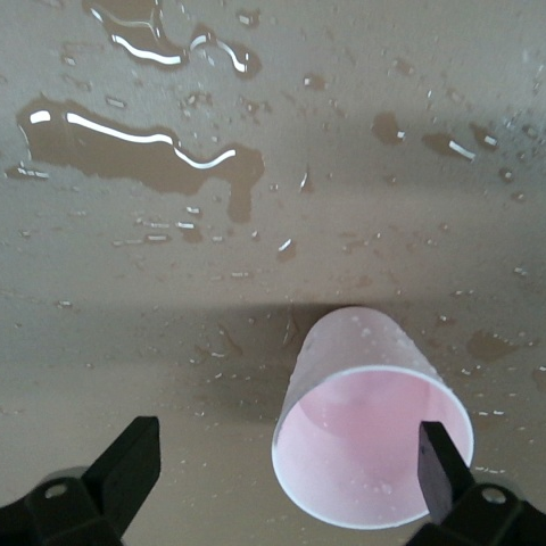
the pink cup side relative to gripper (left/right):
Right
sensor-to-pink cup distance:
24 cm
